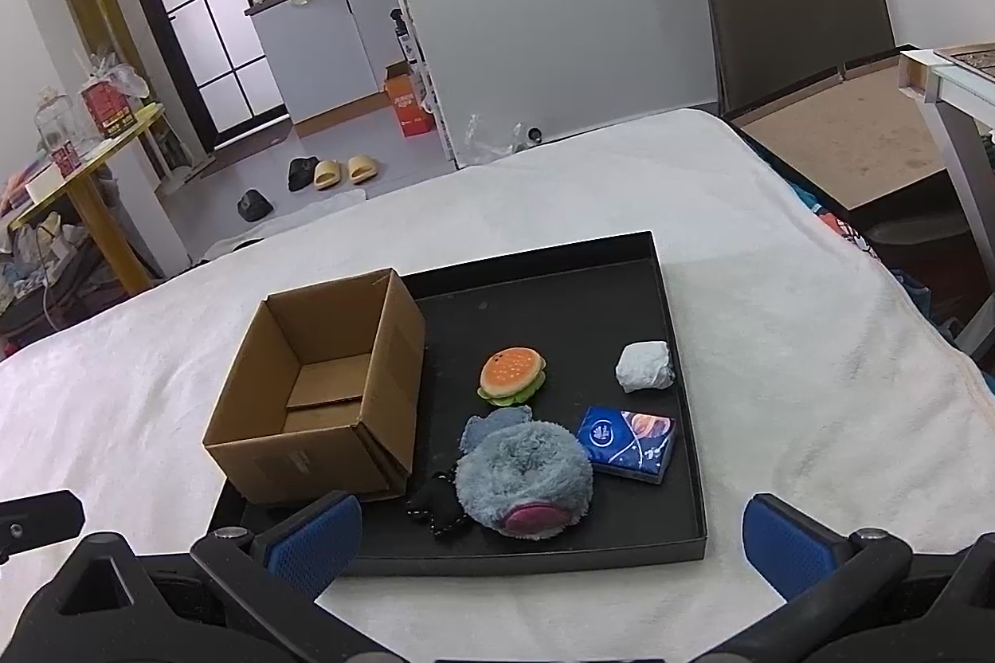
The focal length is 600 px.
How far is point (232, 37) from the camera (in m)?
2.613
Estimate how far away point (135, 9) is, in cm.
228.1
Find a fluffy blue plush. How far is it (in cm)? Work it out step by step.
Location: (522, 474)
Edges: (459, 458), (592, 489)
Size in the image = sqrt((592 - 459)**2 + (489 - 458)**2) = 137 px
True size ~ 9.8 cm
Distance from the camera = focal length * true size / size in the image = 600 * 9.8 / 137 = 42.9 cm
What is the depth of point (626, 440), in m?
0.444
